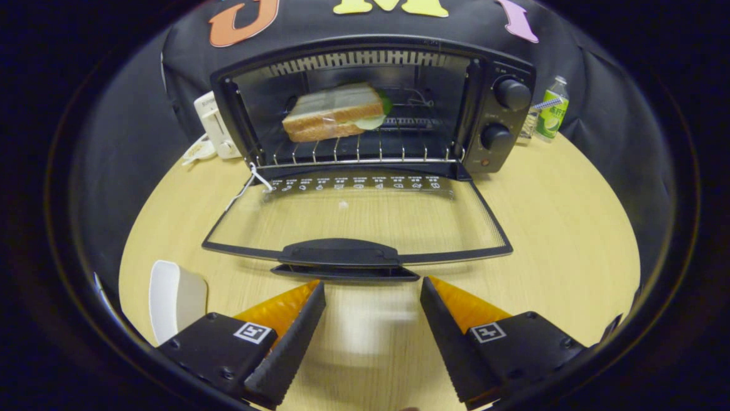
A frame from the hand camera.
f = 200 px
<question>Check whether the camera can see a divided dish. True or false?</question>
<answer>false</answer>
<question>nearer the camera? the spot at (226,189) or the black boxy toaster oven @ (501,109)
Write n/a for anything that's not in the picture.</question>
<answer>The black boxy toaster oven @ (501,109) is nearer.</answer>
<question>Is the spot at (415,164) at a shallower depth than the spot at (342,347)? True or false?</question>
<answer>false</answer>
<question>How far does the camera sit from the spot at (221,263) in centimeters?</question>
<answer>I'd estimate 17.1 cm.</answer>
